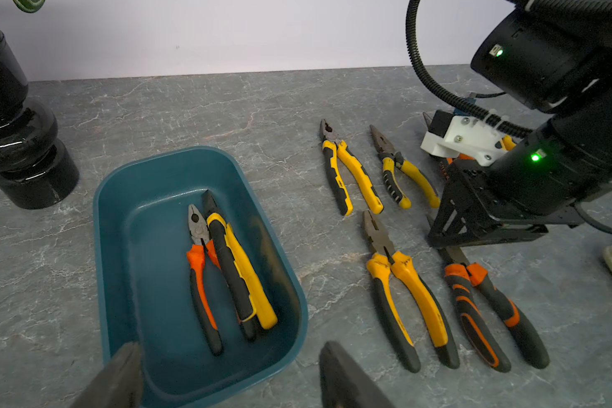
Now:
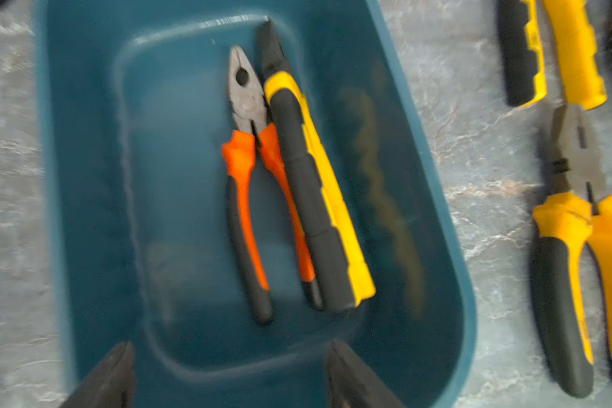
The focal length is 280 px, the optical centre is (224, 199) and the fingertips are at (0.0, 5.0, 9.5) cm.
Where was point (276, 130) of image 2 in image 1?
[213, 239]
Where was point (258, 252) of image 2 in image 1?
[210, 309]
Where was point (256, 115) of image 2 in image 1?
[203, 235]
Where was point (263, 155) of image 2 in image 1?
[209, 255]
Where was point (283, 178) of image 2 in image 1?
[220, 264]
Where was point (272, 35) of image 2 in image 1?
[209, 196]
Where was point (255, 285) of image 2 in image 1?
[210, 329]
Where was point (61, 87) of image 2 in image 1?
[102, 231]
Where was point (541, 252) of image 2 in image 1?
[374, 288]
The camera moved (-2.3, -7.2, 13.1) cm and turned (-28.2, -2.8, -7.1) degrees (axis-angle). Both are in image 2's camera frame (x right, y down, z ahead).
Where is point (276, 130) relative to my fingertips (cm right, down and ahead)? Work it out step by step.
In image 1: (213, 239)
Lens distortion: small
With the camera's turn undone = (213, 239) rotated by (28.2, 2.8, 7.1) degrees = (231, 96)
Parallax in x = 231 - 276 = -45 px
Pixels from centre = 231 - 224 = 7 px
Depth = (focal length · move right - pixels from centre · move ahead) / parallax = (280 · (-2.3) - 7 · 13.1) / (-45) = (-644 - 91.7) / (-45) = -735.7 / (-45) = 16.3 cm
Right of the camera ≈ 3.1 cm
Down from the camera ≈ -3.8 cm
From the fingertips = (right, down, depth) - fingertips = (3.1, -3.8, 16.3) - (0.0, 5.0, 9.5) = (3.1, -8.8, 6.8) cm
Would the fingertips close on that exact spot? no
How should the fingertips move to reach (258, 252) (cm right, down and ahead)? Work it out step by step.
In image 1: (210, 309)
Lens distortion: small, but non-square pixels can throw off triangulation
Estimated depth ≈ 17.7 cm
Right of the camera ≈ 2.2 cm
Down from the camera ≈ 3.2 cm
From the fingertips = (right, down, depth) - fingertips = (2.2, 3.2, 17.7) - (0.0, 5.0, 9.5) = (2.2, -1.8, 8.2) cm
Would the fingertips close on that exact spot? no
